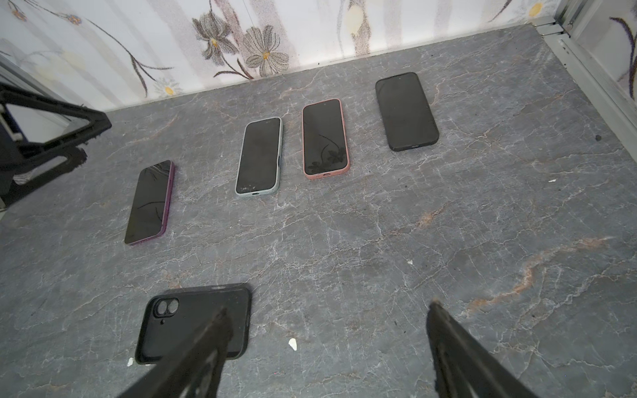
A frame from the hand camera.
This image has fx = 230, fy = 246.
* **gripper-frame in-plane end effector move to the black case seen at x=169, y=328:** left by 0.206 m / down by 0.199 m
* **approach-axis distance from the gripper tips to the black case seen at x=169, y=328:** 0.130 m
* **the purple-cased phone seen at x=147, y=223 distance along gripper axis:** 0.259 m
* **the purple-cased phone seen at x=147, y=223 L-R distance from jaws:** left by 0.300 m
